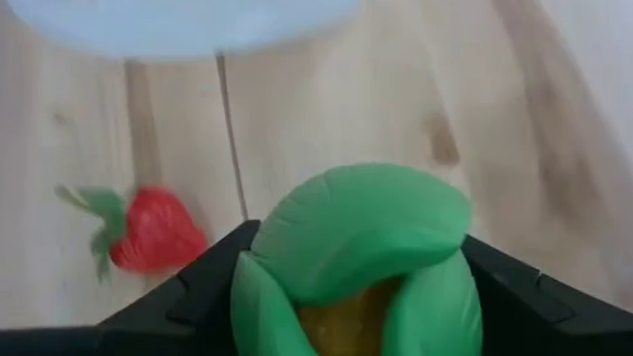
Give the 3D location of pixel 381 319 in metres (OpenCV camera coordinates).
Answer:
(0.011, 0.023, 0.067)

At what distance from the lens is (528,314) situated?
65 millimetres

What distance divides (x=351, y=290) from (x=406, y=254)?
1.0 centimetres

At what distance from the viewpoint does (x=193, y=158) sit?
0.568 ft

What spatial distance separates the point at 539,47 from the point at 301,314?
152 mm

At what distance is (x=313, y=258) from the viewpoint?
0.225 feet

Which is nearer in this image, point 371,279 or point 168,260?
point 371,279

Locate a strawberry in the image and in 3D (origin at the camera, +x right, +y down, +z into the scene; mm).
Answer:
[153,232], at (-55, 18, 140)

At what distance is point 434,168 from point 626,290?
2.99 inches

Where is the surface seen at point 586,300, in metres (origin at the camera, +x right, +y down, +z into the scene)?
(0.044, 0.020, 0.068)

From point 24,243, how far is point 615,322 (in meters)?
0.20

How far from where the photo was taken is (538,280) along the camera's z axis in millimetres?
75

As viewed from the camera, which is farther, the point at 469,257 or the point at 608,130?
the point at 608,130

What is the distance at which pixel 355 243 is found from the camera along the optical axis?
0.07 metres

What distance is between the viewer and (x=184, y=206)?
16.9 cm

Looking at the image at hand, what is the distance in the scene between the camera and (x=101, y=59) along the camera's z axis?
0.630ft

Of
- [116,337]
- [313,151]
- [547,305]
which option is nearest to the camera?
[116,337]

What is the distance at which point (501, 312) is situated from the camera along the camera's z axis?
0.238 ft
